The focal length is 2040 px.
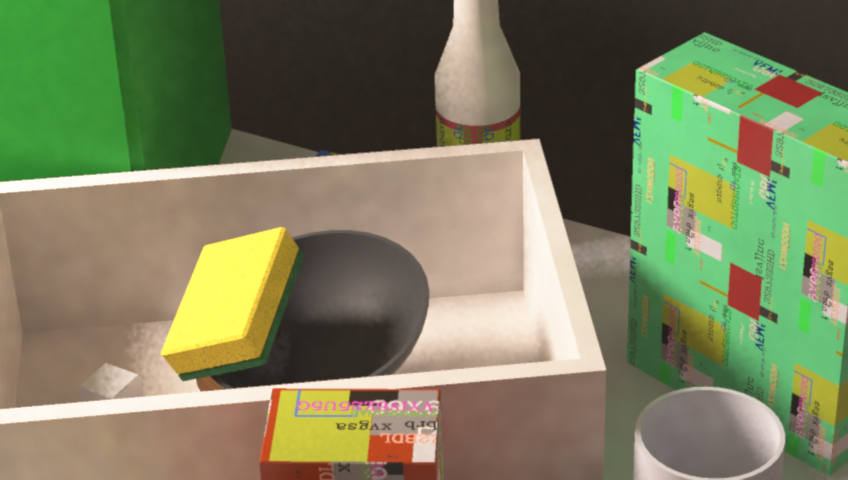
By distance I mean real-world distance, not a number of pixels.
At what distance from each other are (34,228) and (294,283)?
18.3 cm

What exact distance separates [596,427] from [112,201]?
38.0 centimetres

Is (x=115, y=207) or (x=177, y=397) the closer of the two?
(x=177, y=397)

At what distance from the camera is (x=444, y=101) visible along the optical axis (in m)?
1.428

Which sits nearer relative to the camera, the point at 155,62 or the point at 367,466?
the point at 367,466

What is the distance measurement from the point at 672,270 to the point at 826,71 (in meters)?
0.413

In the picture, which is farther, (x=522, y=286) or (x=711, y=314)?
(x=522, y=286)

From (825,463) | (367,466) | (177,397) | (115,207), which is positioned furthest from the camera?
(115,207)

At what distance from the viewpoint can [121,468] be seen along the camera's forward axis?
3.898ft

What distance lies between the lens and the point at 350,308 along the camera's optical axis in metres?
1.349

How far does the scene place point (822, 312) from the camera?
1224 mm

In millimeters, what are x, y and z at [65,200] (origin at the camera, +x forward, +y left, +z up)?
(1372, 241, 27)

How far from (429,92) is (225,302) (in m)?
0.643

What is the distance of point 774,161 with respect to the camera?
1.201 m

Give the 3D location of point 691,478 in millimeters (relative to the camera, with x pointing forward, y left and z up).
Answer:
(1160, -152, -136)

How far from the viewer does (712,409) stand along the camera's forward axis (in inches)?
48.58

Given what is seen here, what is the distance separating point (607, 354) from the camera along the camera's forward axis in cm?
139.3

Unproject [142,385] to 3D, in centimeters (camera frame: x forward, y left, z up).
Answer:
(137.6, 19.0, -9.8)

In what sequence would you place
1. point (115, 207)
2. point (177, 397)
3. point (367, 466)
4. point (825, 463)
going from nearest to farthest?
point (367, 466)
point (177, 397)
point (825, 463)
point (115, 207)

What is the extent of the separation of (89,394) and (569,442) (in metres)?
0.327

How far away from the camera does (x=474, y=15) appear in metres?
1.394

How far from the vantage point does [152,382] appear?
1378mm

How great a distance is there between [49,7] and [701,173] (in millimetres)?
431
